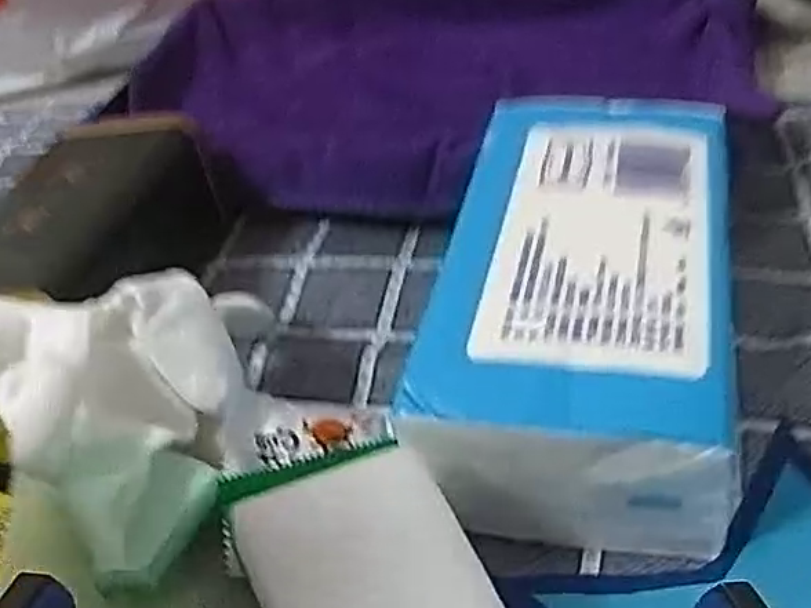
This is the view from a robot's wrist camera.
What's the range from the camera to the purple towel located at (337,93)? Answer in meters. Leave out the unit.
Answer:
0.463
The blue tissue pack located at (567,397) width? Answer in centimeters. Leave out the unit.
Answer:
8.6
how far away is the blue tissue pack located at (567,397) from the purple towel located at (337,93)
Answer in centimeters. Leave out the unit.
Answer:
30.8
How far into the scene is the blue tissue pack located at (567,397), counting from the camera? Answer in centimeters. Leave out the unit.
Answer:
21.0
